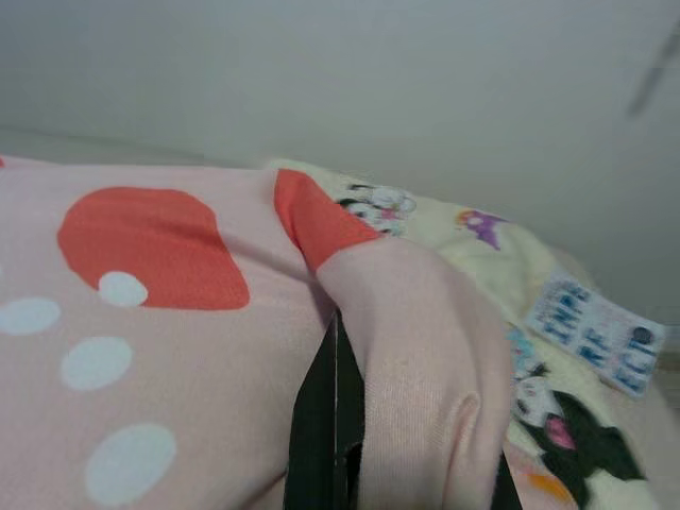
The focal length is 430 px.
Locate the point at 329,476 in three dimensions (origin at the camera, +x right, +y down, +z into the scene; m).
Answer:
(-0.001, 0.031, 0.061)

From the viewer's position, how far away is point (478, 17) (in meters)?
0.808

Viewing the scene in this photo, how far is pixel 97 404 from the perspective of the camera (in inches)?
3.21

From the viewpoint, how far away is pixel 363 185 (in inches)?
35.95

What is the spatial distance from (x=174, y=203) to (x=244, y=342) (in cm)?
5.7

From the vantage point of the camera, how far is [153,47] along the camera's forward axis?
0.882 m

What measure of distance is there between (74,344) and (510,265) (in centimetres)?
79.4

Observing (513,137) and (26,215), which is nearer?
(26,215)

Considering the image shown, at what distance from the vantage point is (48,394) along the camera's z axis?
0.082 metres

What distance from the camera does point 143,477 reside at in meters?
0.072

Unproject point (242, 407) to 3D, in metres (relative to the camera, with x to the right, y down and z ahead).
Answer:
(-0.019, 0.030, 0.085)

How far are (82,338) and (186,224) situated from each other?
45mm

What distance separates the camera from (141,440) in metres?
0.077

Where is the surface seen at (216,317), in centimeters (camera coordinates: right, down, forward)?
(-3.0, 1.6, 10.5)

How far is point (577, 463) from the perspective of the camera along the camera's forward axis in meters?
0.492

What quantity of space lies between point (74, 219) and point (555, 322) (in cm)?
73.6

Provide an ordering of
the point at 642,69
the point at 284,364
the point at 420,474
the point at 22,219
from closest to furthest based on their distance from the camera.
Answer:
1. the point at 420,474
2. the point at 284,364
3. the point at 22,219
4. the point at 642,69

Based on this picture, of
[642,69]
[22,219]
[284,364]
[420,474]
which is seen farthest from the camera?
[642,69]

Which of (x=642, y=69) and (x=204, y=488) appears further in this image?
(x=642, y=69)

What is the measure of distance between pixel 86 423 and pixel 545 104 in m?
0.975

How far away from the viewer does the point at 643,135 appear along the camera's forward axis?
884mm

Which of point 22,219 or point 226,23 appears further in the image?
point 226,23
